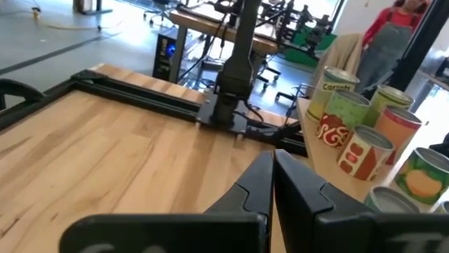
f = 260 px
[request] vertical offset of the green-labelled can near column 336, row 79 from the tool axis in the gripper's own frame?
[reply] Down 0.044 metres.
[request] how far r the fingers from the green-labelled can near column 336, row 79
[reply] Roughly 0.399 metres.
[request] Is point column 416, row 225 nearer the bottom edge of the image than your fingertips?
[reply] Yes.
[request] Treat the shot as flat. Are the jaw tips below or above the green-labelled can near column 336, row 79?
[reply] Below.
